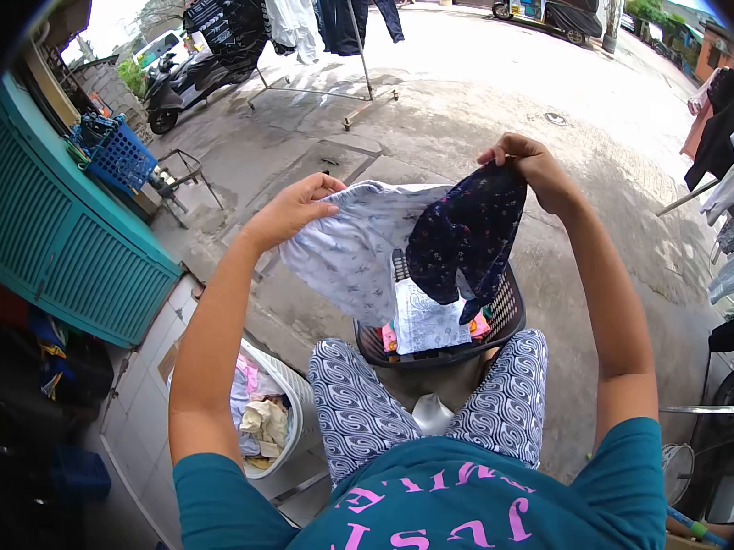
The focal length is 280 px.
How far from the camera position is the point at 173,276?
1.315 m

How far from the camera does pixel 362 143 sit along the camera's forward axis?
5.421 feet

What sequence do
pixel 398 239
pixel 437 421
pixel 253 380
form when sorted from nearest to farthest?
pixel 398 239
pixel 437 421
pixel 253 380

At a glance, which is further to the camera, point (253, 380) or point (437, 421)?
point (253, 380)

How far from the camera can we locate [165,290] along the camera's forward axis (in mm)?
1312

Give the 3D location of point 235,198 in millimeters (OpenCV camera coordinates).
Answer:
(-832, -492, 1608)

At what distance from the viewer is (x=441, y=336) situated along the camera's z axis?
78.7cm

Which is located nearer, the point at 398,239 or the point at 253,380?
the point at 398,239

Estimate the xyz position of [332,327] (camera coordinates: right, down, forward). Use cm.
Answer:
(-14.3, 21.6, 114.3)

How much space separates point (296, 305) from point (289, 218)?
37.55 inches

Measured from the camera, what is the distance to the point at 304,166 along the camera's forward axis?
5.595 feet

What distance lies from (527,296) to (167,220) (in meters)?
2.141

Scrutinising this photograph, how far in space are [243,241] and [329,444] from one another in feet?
1.334

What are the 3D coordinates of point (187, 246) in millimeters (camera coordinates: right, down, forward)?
(-1033, -174, 1381)

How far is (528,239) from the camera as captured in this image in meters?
1.170

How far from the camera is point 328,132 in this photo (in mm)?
1833

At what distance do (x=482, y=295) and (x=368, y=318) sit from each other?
245mm

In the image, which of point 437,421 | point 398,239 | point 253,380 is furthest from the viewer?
point 253,380

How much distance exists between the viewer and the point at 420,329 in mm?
814

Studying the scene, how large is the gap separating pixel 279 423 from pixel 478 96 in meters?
2.484

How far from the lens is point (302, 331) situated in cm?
114.9

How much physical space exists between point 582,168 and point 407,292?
1555 mm
